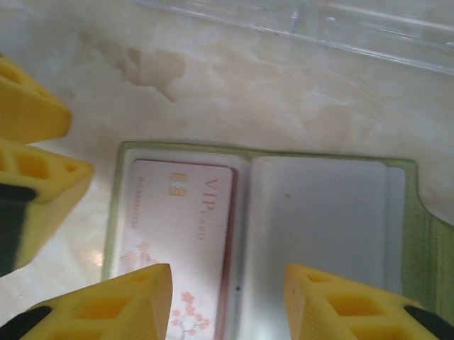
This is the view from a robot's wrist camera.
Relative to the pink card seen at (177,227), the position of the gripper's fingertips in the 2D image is lower.
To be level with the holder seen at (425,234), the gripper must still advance 3.9 centimetres.
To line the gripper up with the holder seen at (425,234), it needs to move 9.7 centimetres to the right.
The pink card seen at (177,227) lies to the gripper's left.
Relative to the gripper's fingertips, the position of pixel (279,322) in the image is lower.
